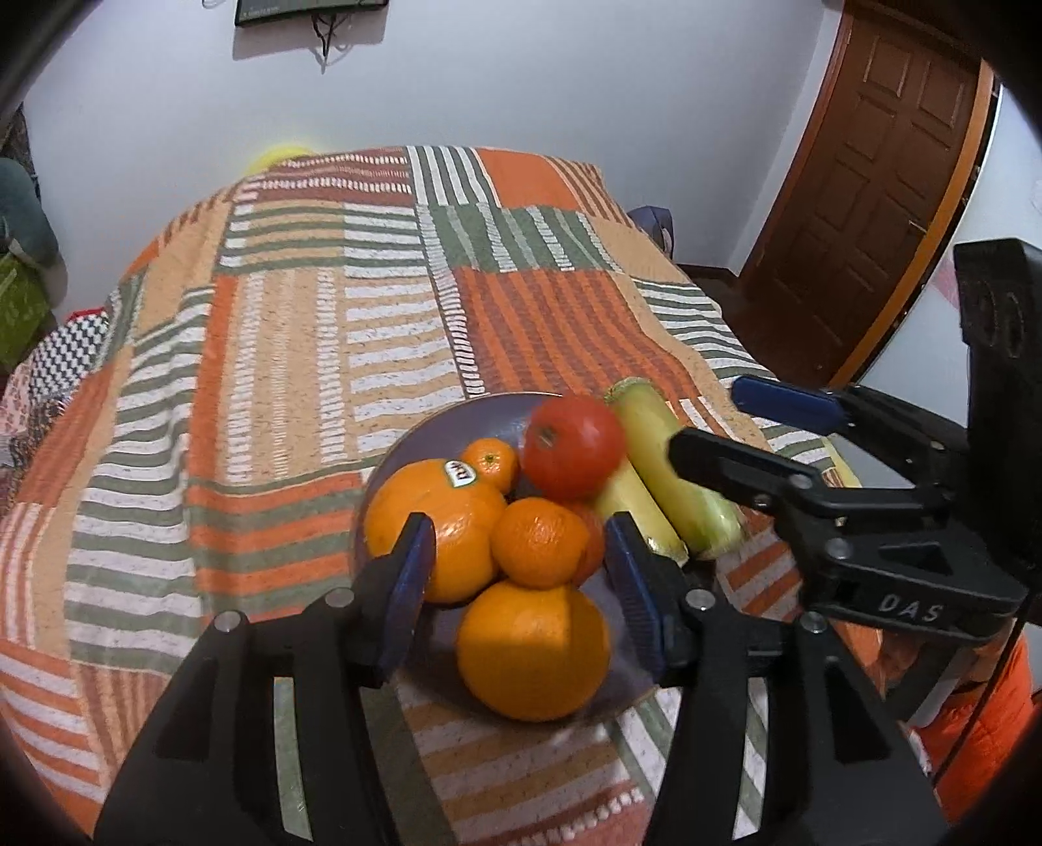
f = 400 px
Q: The mandarin — how wide is it in reality in centimetres? Roughly is fine. Tell me briefly.
A: Best guess: 4 centimeters.
Q: Which is at less depth: the striped patchwork cover or the mandarin? Answer in a sentence.
A: The mandarin is closest.
